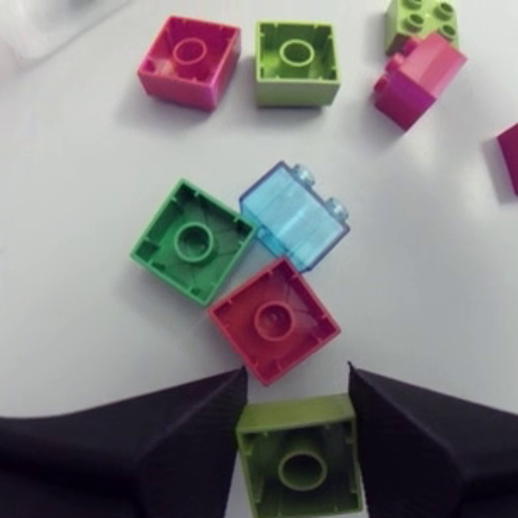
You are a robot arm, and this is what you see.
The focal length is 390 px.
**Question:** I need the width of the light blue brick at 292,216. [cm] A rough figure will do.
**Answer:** 3 cm

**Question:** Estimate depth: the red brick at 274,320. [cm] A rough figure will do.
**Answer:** 13 cm

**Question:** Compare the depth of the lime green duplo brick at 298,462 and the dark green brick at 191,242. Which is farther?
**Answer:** The dark green brick

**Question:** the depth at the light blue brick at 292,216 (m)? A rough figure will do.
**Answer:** 0.12 m

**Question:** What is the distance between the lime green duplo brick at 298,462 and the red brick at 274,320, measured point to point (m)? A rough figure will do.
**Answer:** 0.05 m

